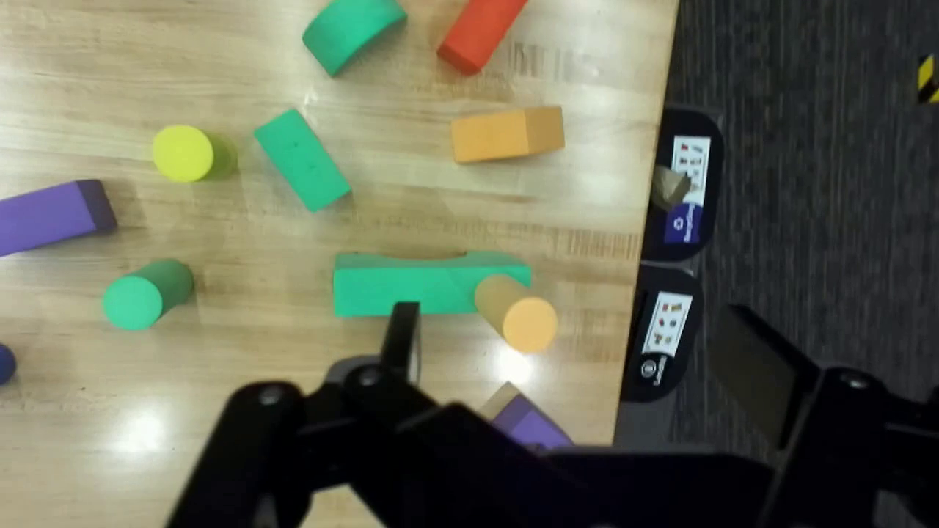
### From the camera's view, which of right or left makes the statement 'the green cylinder at [133, 301] lies to the ___ of the red block at [480, 32]' true?
Left

### If you counted objects on each side of the photo's vertical midline, which side's count, right or left, would include the green cylinder at [133, 301]?
Left

### If the robot was trying to centre the small green block at [302, 159], did its aim overshoot to the right?
Yes

### Which way could the green half-round at [352, 30] slide in the image and risk hitting the orange wedge at [507, 134], right or left?
Right

### A bar sliding in from the right side of the image would reach which one last, the small green block at [302, 159] or the red block at [480, 32]?
The small green block

